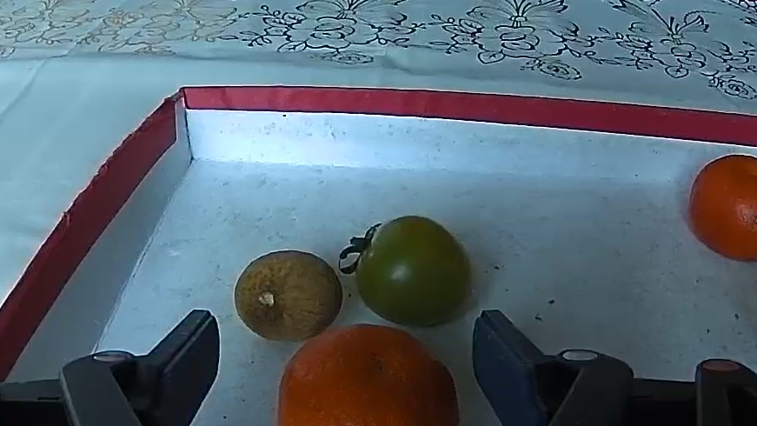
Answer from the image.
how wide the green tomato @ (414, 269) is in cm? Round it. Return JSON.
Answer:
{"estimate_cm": 3}
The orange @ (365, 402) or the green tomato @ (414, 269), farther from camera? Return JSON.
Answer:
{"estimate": "green tomato"}
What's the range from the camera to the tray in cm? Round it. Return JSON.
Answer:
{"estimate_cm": 26}
